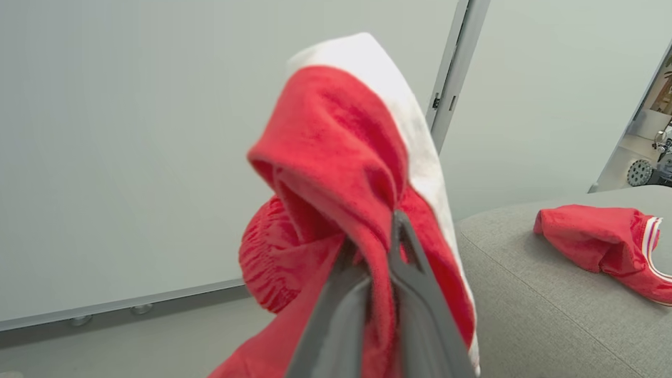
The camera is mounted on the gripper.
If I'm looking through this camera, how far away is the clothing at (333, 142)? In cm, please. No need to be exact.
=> The depth is 8 cm.
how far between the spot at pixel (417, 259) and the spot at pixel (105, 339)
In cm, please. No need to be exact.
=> They're about 75 cm apart.
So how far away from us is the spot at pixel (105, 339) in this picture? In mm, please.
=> Roughly 644 mm.
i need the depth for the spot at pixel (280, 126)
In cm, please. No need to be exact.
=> 9 cm.
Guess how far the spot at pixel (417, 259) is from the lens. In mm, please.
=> About 85 mm from the camera.
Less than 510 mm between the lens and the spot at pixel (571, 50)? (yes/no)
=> no
